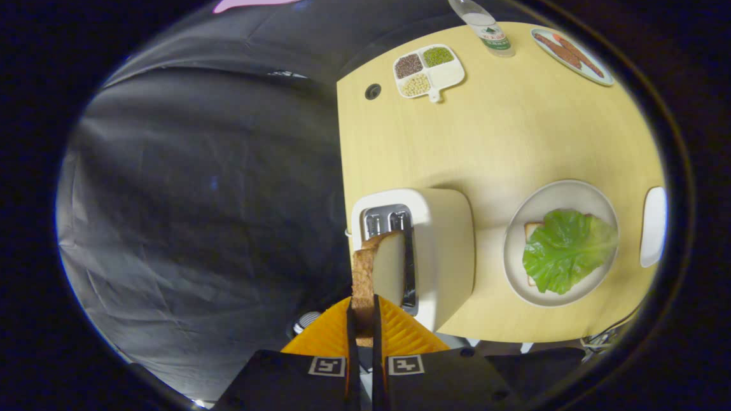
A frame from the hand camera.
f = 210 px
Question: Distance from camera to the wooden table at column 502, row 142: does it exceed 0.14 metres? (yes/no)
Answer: yes

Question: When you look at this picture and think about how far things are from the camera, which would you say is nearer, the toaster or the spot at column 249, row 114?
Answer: the toaster

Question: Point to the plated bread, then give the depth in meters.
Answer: column 531, row 228, 0.237 metres

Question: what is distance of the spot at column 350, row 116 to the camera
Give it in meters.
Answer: about 0.533 metres

